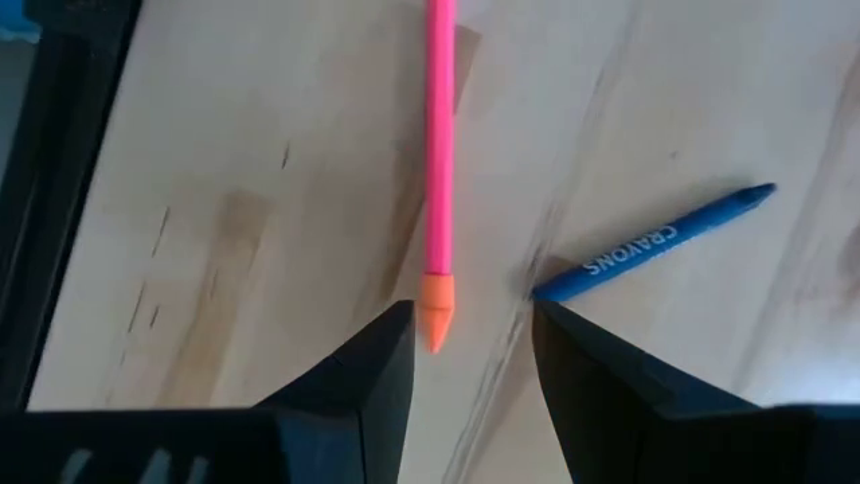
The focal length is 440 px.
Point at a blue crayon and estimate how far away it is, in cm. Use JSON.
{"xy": [634, 253], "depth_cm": 14.3}
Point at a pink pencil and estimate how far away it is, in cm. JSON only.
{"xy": [437, 284], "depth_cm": 13.8}
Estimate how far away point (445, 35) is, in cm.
13.1
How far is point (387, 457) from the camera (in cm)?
7.5
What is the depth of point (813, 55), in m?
0.147
